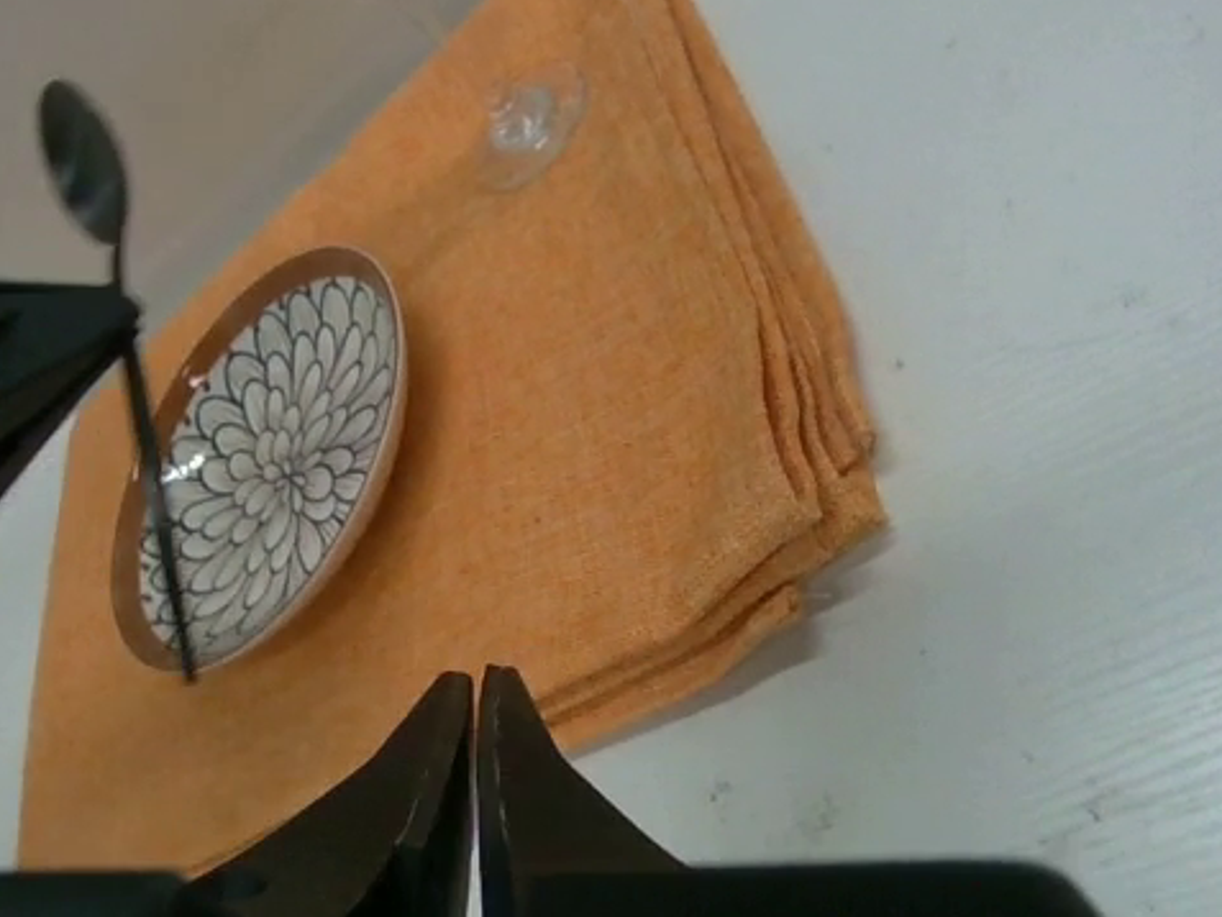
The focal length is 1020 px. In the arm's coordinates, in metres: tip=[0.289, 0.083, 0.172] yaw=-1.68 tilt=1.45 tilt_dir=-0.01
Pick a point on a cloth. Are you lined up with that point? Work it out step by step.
Cloth: at (639, 439)
Where the gripper would land if lowered straight down: (896, 876)
Error right in the picture ≈ -0.049 m
Error up in the picture ≈ 0.147 m
Picture right, in the arm's axes = (cos(yaw), sin(yaw)) = (cos(-1.68), sin(-1.68)) = (-0.109, -0.994)
Picture up, in the arm's axes = (-sin(yaw), cos(yaw)) = (0.994, -0.109)
Move = error right × picture right + error up × picture up = -0.049 × (-0.109, -0.994) + 0.147 × (0.994, -0.109) = (0.151, 0.033) m
New position = tip + move = (0.289, 0.083) + (0.151, 0.033) = (0.440, 0.116) m
Length of the move = √(0.151² + 0.033²) = 0.155 m
Lined up (within 0.02 m)? 0.155 ≥ 0.02, so no
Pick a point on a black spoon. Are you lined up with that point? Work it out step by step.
Black spoon: at (80, 149)
Where the gripper would land if lowered straight down: (896, 876)
Error right in the picture ≈ -0.143 m
Error up in the picture ≈ 0.216 m
Picture right, in the arm's axes = (cos(yaw), sin(yaw)) = (cos(-1.68), sin(-1.68)) = (-0.109, -0.994)
Picture up, in the arm's axes = (-sin(yaw), cos(yaw)) = (0.994, -0.109)
Move = error right × picture right + error up × picture up = -0.143 × (-0.109, -0.994) + 0.216 × (0.994, -0.109) = (0.230, 0.119) m
New position = tip + move = (0.289, 0.083) + (0.230, 0.119) = (0.519, 0.202) m
Length of the move = √(0.230² + 0.119²) = 0.259 m
Lined up (within 0.02 m)? 0.259 ≥ 0.02, so no
